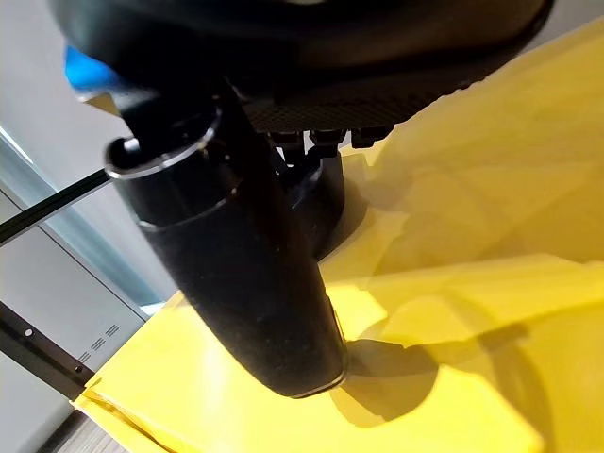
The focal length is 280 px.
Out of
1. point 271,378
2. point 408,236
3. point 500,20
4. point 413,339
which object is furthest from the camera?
point 408,236

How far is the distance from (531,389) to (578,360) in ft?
0.06

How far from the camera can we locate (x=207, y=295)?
0.204ft

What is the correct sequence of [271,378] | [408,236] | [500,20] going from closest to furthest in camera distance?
1. [500,20]
2. [271,378]
3. [408,236]

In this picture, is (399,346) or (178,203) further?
(399,346)

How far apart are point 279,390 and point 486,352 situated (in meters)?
0.07

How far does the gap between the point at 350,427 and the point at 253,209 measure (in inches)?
3.69

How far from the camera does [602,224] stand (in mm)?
120

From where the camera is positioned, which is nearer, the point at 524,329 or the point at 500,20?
the point at 500,20

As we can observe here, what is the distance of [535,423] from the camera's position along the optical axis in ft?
0.27

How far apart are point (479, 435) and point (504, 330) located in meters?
0.04

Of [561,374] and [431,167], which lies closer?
[561,374]

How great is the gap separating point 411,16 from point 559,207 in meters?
0.14

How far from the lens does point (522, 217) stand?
0.14 m

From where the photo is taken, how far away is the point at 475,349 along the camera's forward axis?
0.10 m

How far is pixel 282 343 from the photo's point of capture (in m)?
0.07

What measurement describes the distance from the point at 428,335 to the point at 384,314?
23mm

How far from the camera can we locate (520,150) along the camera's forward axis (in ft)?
0.60

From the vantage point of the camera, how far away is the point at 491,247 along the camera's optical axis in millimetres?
135

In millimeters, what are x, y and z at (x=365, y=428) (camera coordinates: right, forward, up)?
(23, 102, -69)

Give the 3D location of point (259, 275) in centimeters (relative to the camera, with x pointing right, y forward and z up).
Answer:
(-0.9, 6.1, -0.8)

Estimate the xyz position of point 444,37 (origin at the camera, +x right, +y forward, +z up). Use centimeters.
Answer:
(2.3, 4.6, 3.2)

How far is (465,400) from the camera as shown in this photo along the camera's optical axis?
3.67 inches
